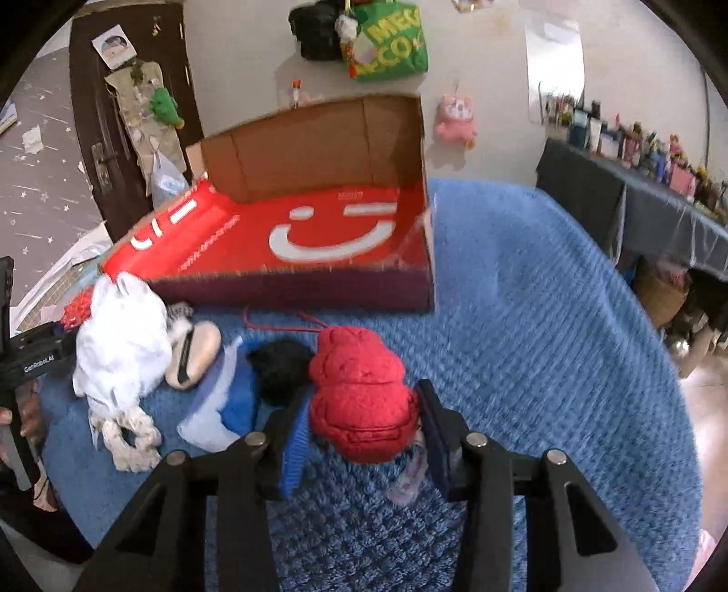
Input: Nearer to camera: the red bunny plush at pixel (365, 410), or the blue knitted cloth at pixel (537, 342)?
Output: It looks like the red bunny plush is nearer.
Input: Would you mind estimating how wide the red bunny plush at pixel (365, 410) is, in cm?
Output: About 4.0 centimeters.
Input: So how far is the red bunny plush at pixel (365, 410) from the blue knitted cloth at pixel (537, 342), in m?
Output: Around 0.119 meters.
